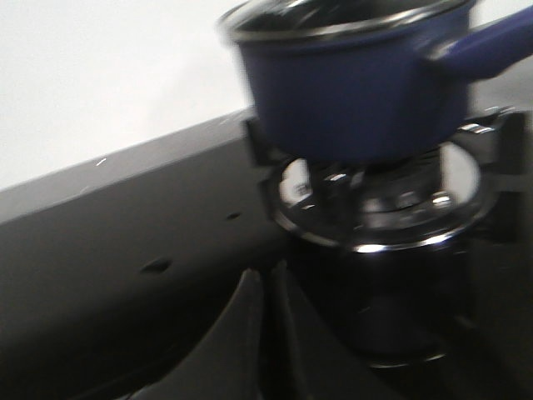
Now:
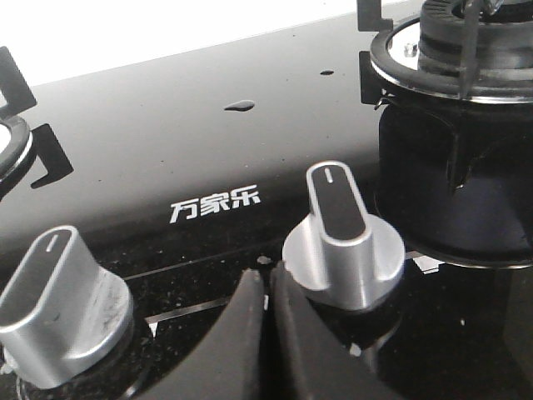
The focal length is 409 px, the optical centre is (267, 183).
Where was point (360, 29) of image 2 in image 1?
[255, 167]
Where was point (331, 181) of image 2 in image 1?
out of view
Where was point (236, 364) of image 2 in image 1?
on the gripper
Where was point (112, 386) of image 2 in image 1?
out of view
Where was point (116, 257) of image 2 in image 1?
out of view
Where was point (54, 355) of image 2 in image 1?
out of view
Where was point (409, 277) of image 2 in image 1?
out of view
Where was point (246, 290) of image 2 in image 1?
on the gripper
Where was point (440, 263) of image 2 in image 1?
out of view
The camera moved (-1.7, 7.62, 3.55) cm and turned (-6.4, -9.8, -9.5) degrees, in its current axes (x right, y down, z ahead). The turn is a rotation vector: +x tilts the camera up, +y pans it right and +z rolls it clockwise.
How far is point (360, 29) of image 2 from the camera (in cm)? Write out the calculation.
Match in image 1: (255, 167)
Lens distortion: small
Corrected for the turn = (255, 167) rotated by (6.4, 9.8, 9.5) degrees = (332, 125)
Disparity in y = 125 − 29 = 96 px
Pixels from centre = 125 − 183 = -58 px
Depth = (focal length × move down − pixels from centre × move ahead) / disparity = (409 × 7.62 − (-58) × 3.55) / 96 = (3116.58 − (-205.9)) / 96 = 3322.48 / 96 = 34.6 cm
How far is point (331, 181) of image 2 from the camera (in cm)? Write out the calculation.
Match in image 1: out of view, so can't triangulate
Depth ≈ 14.5 cm
